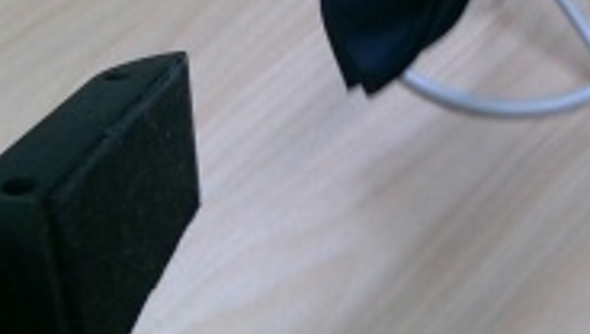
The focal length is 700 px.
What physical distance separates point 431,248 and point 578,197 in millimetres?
57

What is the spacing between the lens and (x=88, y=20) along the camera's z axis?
11.96 inches

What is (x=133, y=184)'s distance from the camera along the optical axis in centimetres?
8.9

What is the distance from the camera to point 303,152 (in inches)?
10.47

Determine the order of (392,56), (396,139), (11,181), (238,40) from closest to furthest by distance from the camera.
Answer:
(11,181)
(392,56)
(396,139)
(238,40)

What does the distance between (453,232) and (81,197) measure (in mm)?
187

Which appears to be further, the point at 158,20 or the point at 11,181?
the point at 158,20

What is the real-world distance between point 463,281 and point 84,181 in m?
0.184

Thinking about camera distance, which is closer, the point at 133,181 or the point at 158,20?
the point at 133,181

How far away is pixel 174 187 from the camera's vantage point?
10.1 centimetres

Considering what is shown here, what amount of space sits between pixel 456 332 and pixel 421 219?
40mm

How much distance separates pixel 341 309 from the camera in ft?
0.799

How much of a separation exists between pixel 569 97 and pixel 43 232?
22.2 cm

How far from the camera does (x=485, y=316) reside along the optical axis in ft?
0.767

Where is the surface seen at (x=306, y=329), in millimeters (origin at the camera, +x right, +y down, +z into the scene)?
(5, 54, 243)

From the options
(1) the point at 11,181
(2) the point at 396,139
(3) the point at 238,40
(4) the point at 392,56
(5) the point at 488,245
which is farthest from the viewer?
(3) the point at 238,40

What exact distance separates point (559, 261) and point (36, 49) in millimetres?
222

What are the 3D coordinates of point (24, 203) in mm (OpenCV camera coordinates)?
(-26, 3, 73)

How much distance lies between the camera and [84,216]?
3.11 inches

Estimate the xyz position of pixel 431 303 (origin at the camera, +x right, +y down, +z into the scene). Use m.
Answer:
(0.047, 0.046, 0.239)

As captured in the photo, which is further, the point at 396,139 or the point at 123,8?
the point at 123,8

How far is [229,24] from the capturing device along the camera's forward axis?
0.962 ft

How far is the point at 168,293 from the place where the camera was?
25.6cm
